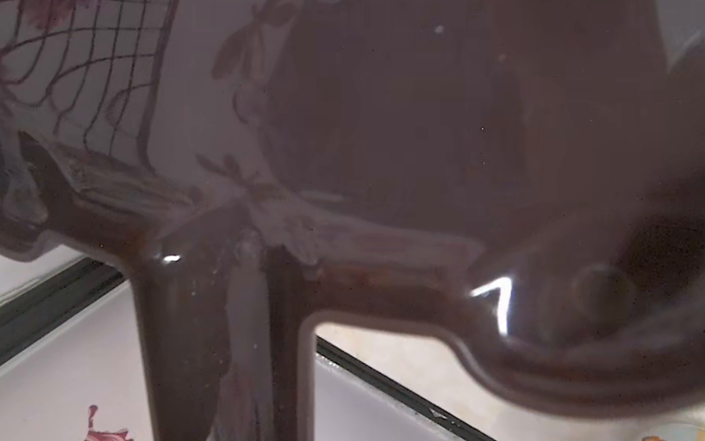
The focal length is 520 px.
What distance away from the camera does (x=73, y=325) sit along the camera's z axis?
448mm

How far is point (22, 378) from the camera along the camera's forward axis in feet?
1.287

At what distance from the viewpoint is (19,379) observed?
1.285ft

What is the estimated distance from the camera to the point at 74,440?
0.372 meters

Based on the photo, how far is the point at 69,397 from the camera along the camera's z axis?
0.395 meters

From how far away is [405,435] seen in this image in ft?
1.554

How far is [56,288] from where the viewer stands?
442 mm
